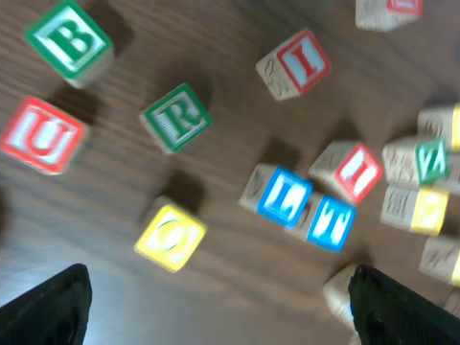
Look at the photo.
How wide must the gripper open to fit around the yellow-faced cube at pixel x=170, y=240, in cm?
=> About 2.9 centimeters, judging by the image.
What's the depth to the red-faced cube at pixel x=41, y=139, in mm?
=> I'd say 152 millimeters.
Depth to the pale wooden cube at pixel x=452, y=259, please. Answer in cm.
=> Depth: 24.7 centimeters.
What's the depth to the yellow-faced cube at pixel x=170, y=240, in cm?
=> Roughly 17.4 centimeters.
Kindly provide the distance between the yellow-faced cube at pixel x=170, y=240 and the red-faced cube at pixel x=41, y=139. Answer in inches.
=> Looks like 3.3 inches.
